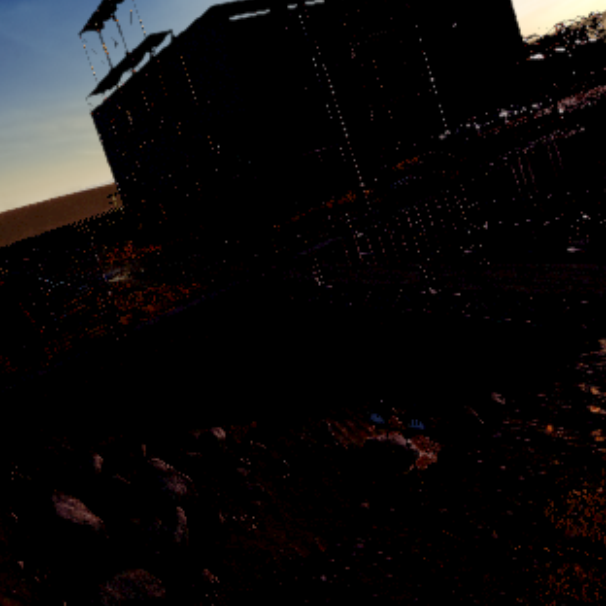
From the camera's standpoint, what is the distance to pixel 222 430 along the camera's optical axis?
17.1 metres

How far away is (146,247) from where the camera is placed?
118 feet

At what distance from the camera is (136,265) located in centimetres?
3201

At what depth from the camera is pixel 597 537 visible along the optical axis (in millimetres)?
5346

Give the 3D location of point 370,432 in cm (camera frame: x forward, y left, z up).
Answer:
(1933, -195, -361)

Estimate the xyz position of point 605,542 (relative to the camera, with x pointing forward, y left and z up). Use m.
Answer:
(5.24, -2.33, -1.79)

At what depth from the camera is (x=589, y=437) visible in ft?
21.4

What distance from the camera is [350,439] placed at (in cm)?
1825

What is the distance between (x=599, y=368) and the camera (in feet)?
25.3

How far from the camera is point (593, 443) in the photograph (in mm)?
6405

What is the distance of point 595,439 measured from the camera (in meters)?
6.45
